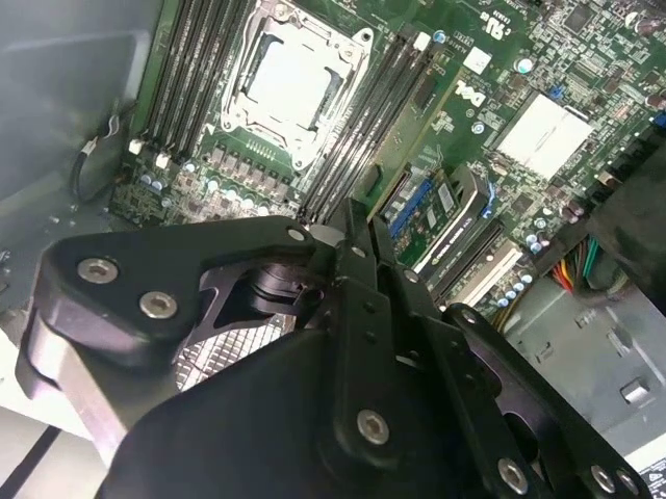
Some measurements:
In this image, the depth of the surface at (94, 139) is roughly 26 cm.
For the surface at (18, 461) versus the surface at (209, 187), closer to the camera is the surface at (209, 187).
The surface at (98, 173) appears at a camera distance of 28 cm.
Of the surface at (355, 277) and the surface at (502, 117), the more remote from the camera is the surface at (502, 117).
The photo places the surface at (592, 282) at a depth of 27 cm.
